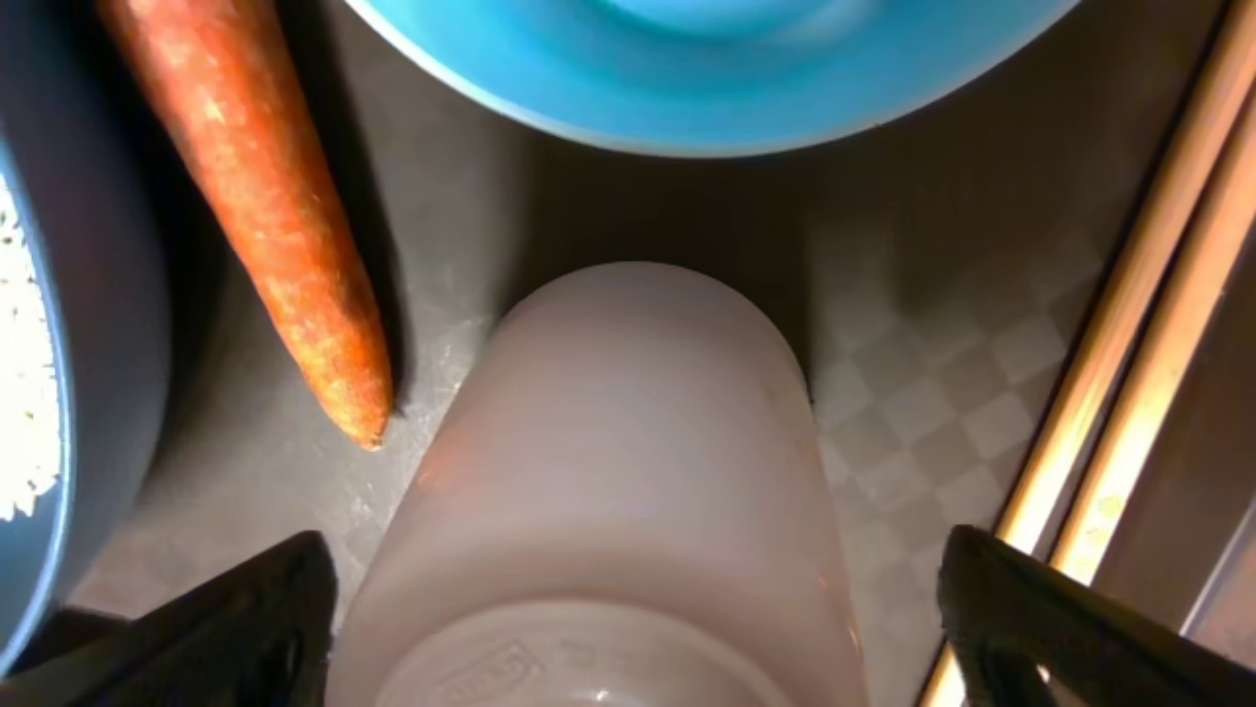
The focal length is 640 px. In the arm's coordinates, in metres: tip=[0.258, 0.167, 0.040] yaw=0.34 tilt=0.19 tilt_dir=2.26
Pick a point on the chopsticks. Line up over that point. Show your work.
Chopsticks: at (1137, 374)
Where the gripper would land: (637, 452)
Gap right in the picture ≈ 0.102 m
Gap up in the picture ≈ 0.021 m
Picture right, in the arm's axes = (cos(yaw), sin(yaw)) = (cos(0.34), sin(0.34)) = (0.943, 0.333)
Picture up, in the arm's axes = (-sin(yaw), cos(yaw)) = (-0.333, 0.943)
Move = gap right * picture right + gap up * picture up = 0.102 * (0.943, 0.333) + 0.021 * (-0.333, 0.943) = (0.089, 0.054) m
Goal = tip + move = (0.258, 0.167) + (0.089, 0.054) = (0.347, 0.221) m
Distance to move = sqrt(0.089^2 + 0.054^2) = 0.104 m
Lined up to begin with (within 0.02 m)? 0.104 >= 0.02, so no
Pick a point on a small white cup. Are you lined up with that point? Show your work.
Small white cup: at (627, 472)
Where the gripper would land: (637, 452)
Gap right in the picture ≈ 0.002 m
Gap up in the picture ≈ 0.027 m, after correcting for the viewing angle (in raw pixels, the point is below the landing spot)
Picture right, in the arm's axes = (cos(yaw), sin(yaw)) = (cos(0.34), sin(0.34)) = (0.943, 0.333)
Picture up, in the arm's axes = (-sin(yaw), cos(yaw)) = (-0.333, 0.943)
Move = gap right * picture right + gap up * picture up = 0.002 * (0.943, 0.333) + 0.027 * (-0.333, 0.943) = (-0.007, 0.026) m
Goal = tip + move = (0.258, 0.167) + (-0.007, 0.026) = (0.251, 0.193) m
Distance to move = sqrt((-0.007)^2 + 0.026^2) = 0.027 m
Lined up (within 0.02 m)? 0.027 >= 0.02, so no
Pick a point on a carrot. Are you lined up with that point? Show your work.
Carrot: at (258, 197)
Where the gripper would land: (637, 452)
Gap right in the picture ≈ -0.066 m
Gap up in the picture ≈ 0.056 m
Picture right, in the arm's axes = (cos(yaw), sin(yaw)) = (cos(0.34), sin(0.34)) = (0.943, 0.333)
Picture up, in the arm's axes = (-sin(yaw), cos(yaw)) = (-0.333, 0.943)
Move = gap right * picture right + gap up * picture up = -0.066 * (0.943, 0.333) + 0.056 * (-0.333, 0.943) = (-0.081, 0.031) m
Goal = tip + move = (0.258, 0.167) + (-0.081, 0.031) = (0.177, 0.198) m
Distance to move = sqrt((-0.081)^2 + 0.031^2) = 0.087 m
Lined up (within 0.02 m)? 0.087 >= 0.02, so no
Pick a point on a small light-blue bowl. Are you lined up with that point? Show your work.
Small light-blue bowl: at (709, 57)
Where the gripper would land: (637, 452)
Gap right in the picture ≈ 0.013 m
Gap up in the picture ≈ 0.080 m
Picture right, in the arm's axes = (cos(yaw), sin(yaw)) = (cos(0.34), sin(0.34)) = (0.943, 0.333)
Picture up, in the arm's axes = (-sin(yaw), cos(yaw)) = (-0.333, 0.943)
Move = gap right * picture right + gap up * picture up = 0.013 * (0.943, 0.333) + 0.080 * (-0.333, 0.943) = (-0.014, 0.080) m
Goal = tip + move = (0.258, 0.167) + (-0.014, 0.080) = (0.244, 0.247) m
Distance to move = sqrt((-0.014)^2 + 0.080^2) = 0.081 m
Lined up (within 0.02 m)? 0.081 >= 0.02, so no
